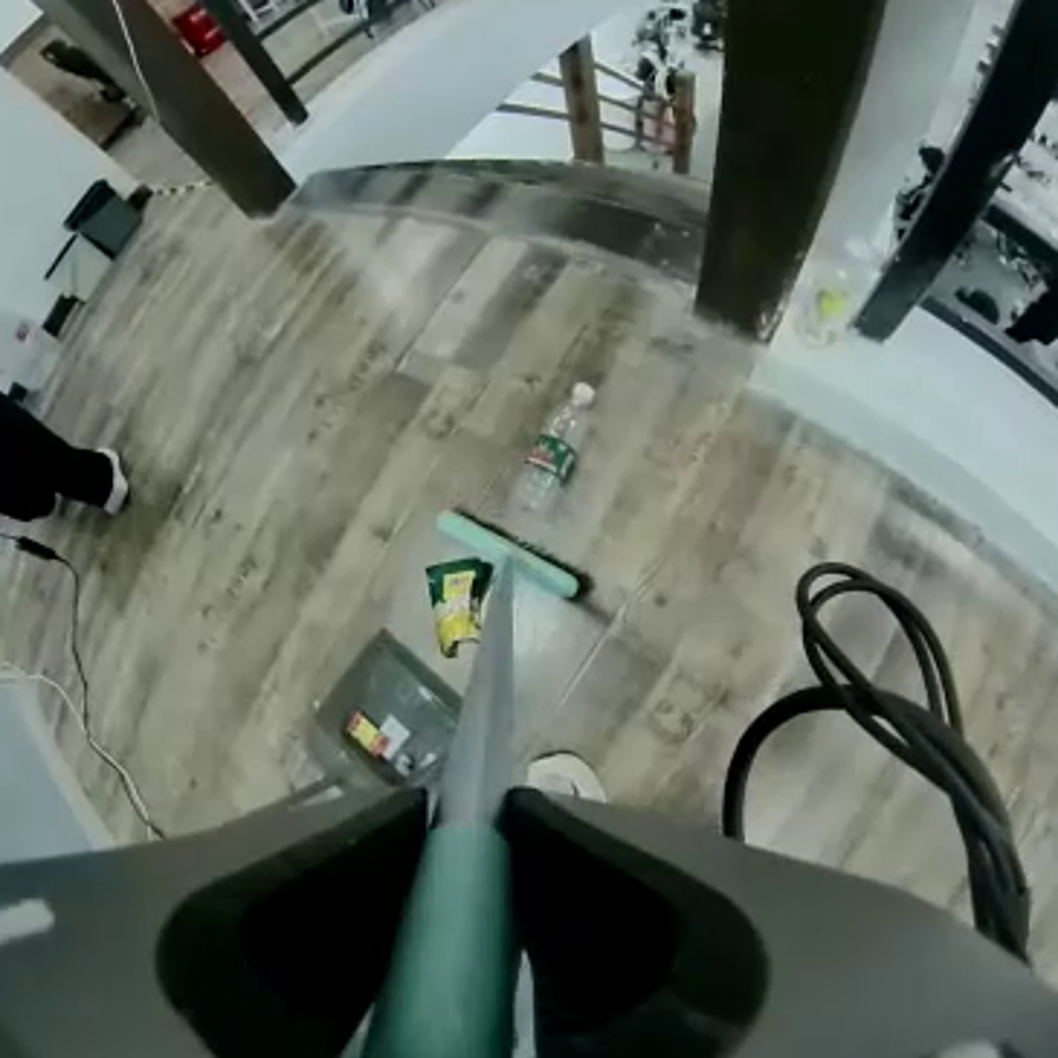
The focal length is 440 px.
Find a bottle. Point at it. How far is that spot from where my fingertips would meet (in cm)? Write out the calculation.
Where the fingertips would meet: pixel (447, 789), depth ≈ 10.7 cm
Bottle: pixel (552, 456), depth ≈ 68.8 cm
Forward = object depth - fingertip depth = 68.8 - 10.7 = 58.1 cm
Right of the fingertips ≈ 13.2 cm
Down from the fingertips ≈ -25.8 cm
Distance = sqrt(forward^2 + right^2 + down^2) = sqrt(58.1^2 + 13.2^2 + (-25.8)^2) = 64.9 cm
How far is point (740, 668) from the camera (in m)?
0.628
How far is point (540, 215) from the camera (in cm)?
83.1
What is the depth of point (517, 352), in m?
0.803
